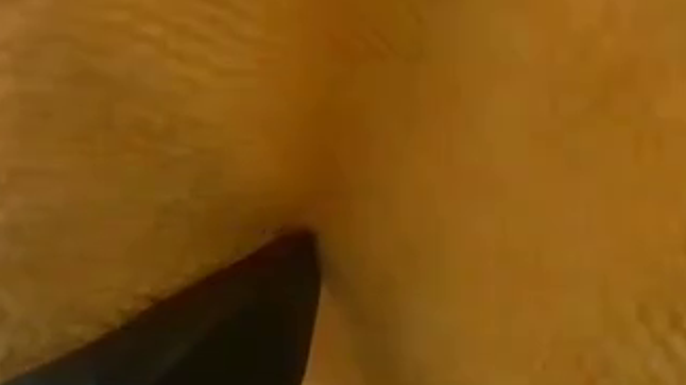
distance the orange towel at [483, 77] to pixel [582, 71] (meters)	0.012
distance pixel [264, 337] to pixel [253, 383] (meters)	0.005
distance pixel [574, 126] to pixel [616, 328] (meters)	0.025
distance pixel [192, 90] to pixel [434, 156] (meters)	0.031
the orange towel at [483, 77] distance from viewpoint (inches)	3.2
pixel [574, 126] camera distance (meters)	0.076
